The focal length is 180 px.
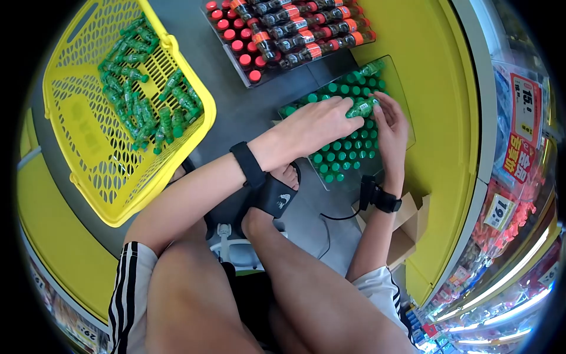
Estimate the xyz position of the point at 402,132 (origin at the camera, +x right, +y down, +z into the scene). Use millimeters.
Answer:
(198, -93, 277)

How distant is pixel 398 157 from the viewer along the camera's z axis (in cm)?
28.5

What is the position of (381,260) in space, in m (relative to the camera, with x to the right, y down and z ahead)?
(0.180, 0.157, 0.317)

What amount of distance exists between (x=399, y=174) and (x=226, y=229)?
47.3 cm

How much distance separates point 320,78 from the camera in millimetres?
428

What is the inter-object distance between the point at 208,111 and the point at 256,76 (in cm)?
16.6

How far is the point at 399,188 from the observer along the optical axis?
11.78 inches

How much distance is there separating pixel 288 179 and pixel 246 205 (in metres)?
0.143

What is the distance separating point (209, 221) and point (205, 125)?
0.395 m

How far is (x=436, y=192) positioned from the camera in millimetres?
449

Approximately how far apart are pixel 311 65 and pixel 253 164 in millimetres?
360

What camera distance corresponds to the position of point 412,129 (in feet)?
1.256

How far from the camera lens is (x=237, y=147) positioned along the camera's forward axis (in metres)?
0.233

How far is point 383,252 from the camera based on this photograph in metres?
0.315

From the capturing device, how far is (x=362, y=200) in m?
0.359

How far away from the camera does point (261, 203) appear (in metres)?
0.460

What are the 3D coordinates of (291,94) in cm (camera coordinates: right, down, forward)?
(-0.4, -24.1, 44.5)

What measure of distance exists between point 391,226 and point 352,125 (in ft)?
0.696
